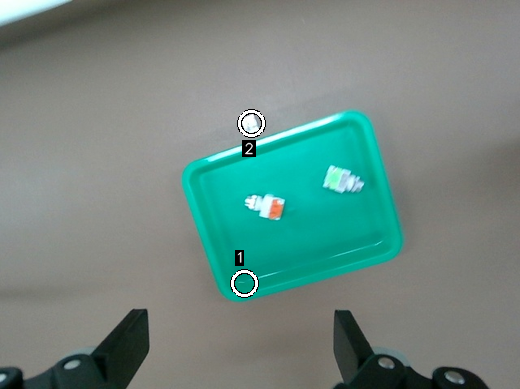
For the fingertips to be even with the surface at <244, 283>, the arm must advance 16.1 in.
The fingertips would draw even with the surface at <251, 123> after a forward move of 15.9 in.
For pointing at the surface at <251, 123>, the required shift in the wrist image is up.
